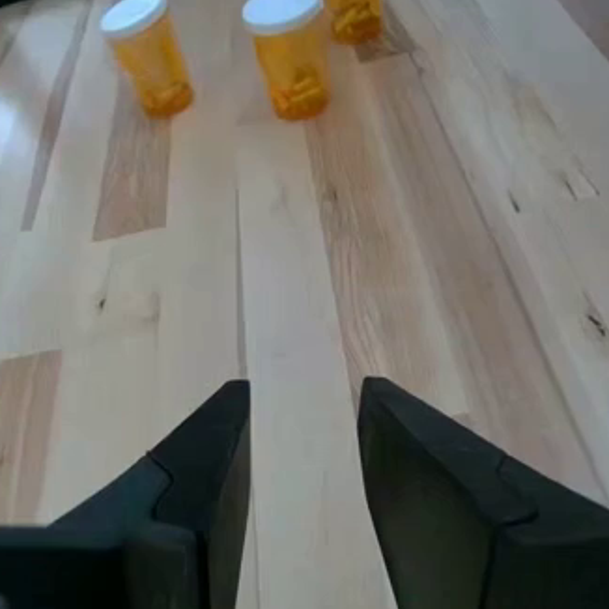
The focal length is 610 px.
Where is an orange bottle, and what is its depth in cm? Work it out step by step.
Location: (135, 21)
Endpoints: (124, 68), (176, 42)
Size in pixels = √((176 - 124)² + (68 - 42)²) = 58 px
Physical size ≈ 3.7 cm
Distance from the camera = focal length × physical size / size in pixels = 610 × 3.7 / 58 = 38.9 cm
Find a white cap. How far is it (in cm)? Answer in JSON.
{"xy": [281, 10], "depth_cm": 33.5}
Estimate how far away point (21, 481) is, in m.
0.27
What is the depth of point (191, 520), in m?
0.06
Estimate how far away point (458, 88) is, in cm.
36.0
